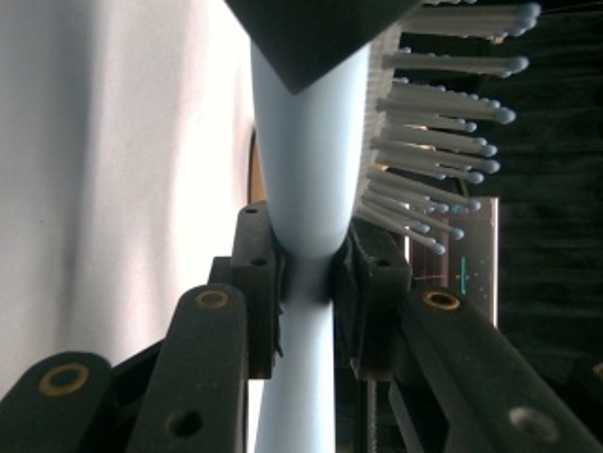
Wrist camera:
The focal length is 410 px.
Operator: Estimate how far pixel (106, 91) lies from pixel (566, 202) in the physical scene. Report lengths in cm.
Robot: 219.1 centimeters.
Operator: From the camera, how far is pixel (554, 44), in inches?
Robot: 79.1 inches.
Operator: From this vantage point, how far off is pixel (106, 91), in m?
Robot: 0.107 meters.
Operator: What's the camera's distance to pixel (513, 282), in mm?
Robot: 1892 millimeters.
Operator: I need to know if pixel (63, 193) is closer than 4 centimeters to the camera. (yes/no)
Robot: No.
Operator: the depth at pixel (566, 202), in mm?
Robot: 1917 millimeters.
